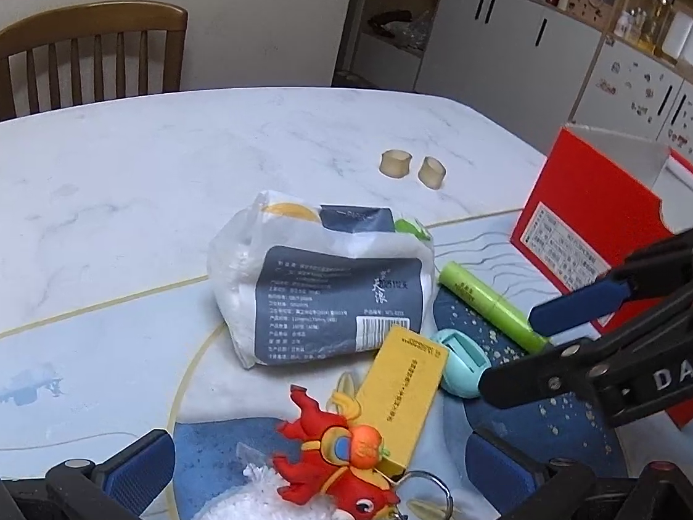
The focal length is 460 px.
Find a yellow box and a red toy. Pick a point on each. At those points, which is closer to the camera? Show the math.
Yellow box: at (396, 395), depth ≈ 18.7 cm
Red toy: at (341, 453), depth ≈ 15.2 cm
Compare the depths: 15.2 < 18.7
Closer to the camera: red toy
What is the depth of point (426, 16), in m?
2.33
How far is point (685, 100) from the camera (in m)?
1.26
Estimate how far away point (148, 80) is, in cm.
94.0
